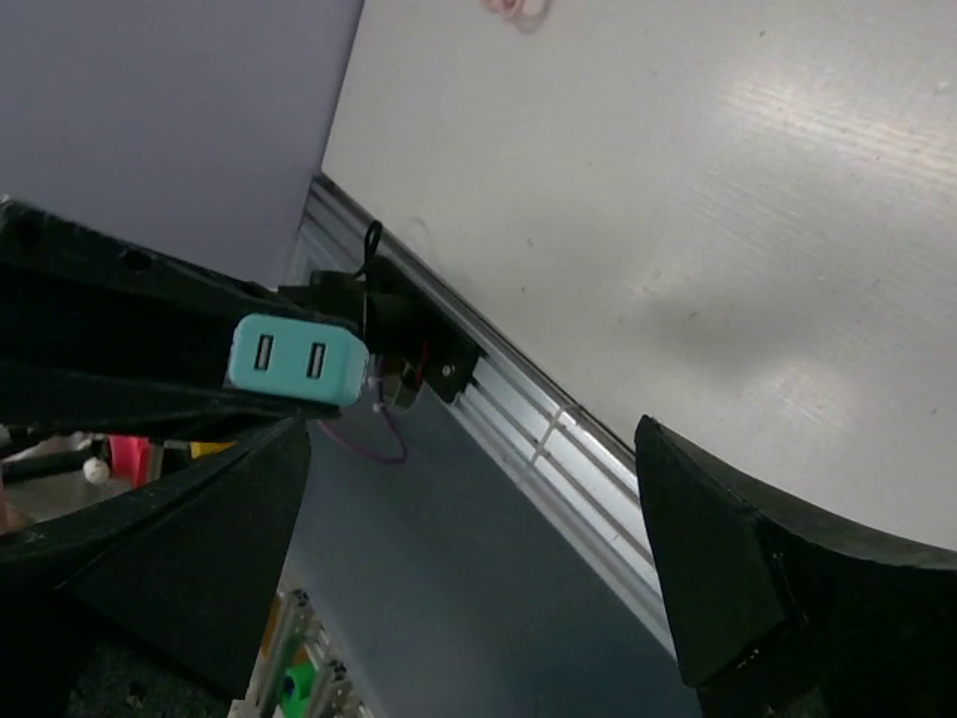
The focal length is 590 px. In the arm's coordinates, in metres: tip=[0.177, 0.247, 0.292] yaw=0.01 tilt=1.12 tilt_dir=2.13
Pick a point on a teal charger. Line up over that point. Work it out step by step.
Teal charger: at (284, 358)
Where the gripper would land: (841, 387)
Error right in the image ≈ -0.084 m
Error up in the image ≈ 0.018 m
Image right, in the arm's axes = (cos(yaw), sin(yaw)) = (cos(0.01), sin(0.01)) = (1.000, 0.010)
Image up, in the arm's axes = (-sin(yaw), cos(yaw)) = (-0.010, 1.000)
Move = error right * image right + error up * image up = -0.084 * (1.000, 0.010) + 0.018 * (-0.010, 1.000) = (-0.084, 0.017) m
Target = tip + move = (0.177, 0.247) + (-0.084, 0.017) = (0.093, 0.264) m
Length of the move = sqrt((-0.084)^2 + 0.017^2) = 0.086 m
Already lined up (within 0.02 m)? 0.086 >= 0.02, so no
